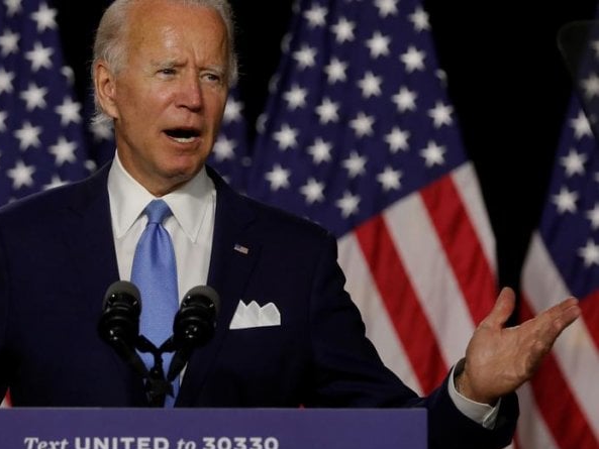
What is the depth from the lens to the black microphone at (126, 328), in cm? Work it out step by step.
Edges: (128, 281), (138, 376)
Real size across the line of sight ≈ 12.0 cm
Apparent size = √((138 − 128)² + (376 − 281)²) = 96 px
Focal length ≈ 6850 px
Distance = focal length × real size / apparent size = 6850 × 12.0 / 96 = 856.2 cm
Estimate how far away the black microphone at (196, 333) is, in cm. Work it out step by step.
Edges: (197, 285), (178, 378)
Real size across the line of sight ≈ 11.9 cm
Apparent size = √((197 − 178)² + (378 − 285)²) = 95 px
Distance = focal length × real size / apparent size = 6850 × 11.9 / 95 = 858.1 cm
